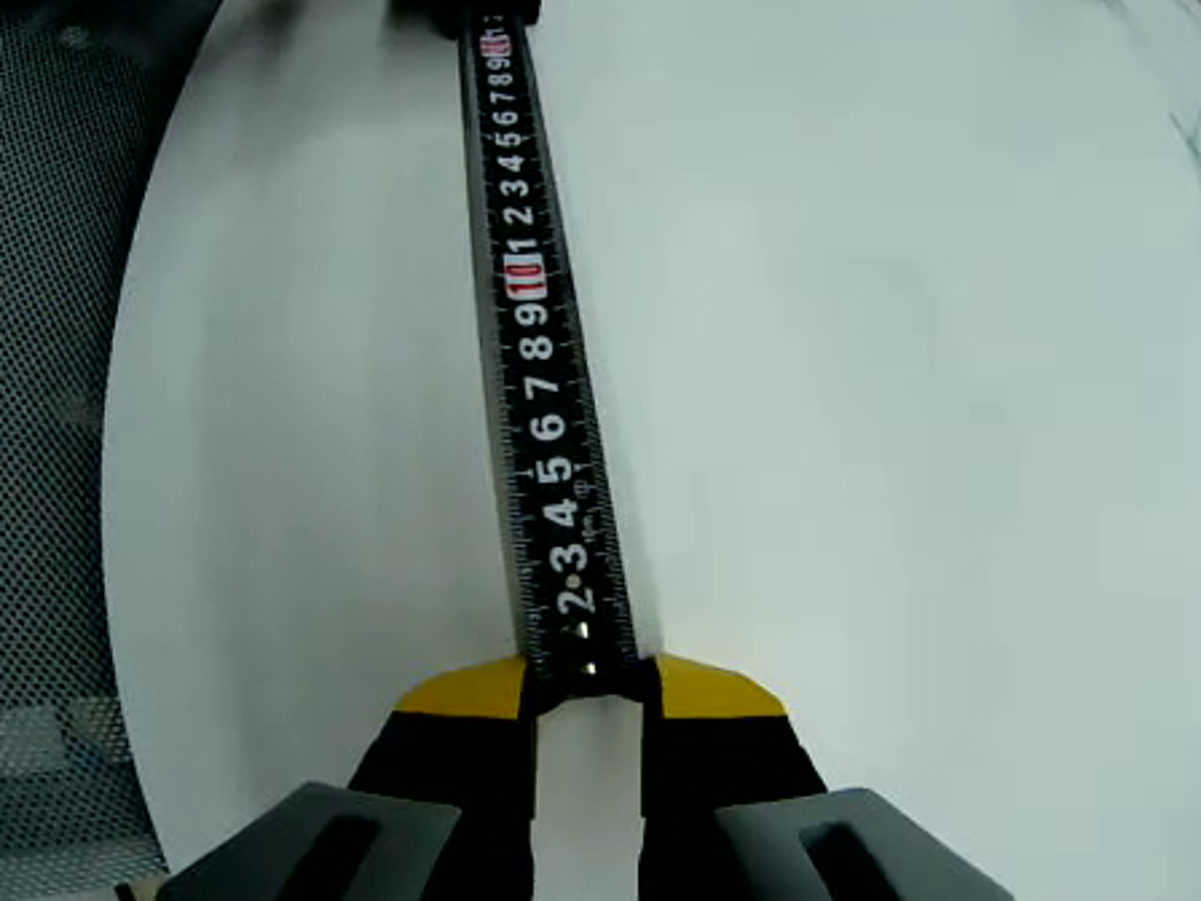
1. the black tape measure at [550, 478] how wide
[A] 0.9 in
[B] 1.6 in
[A] 0.9 in
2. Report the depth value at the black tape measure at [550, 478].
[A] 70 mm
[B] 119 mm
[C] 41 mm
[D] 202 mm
[B] 119 mm
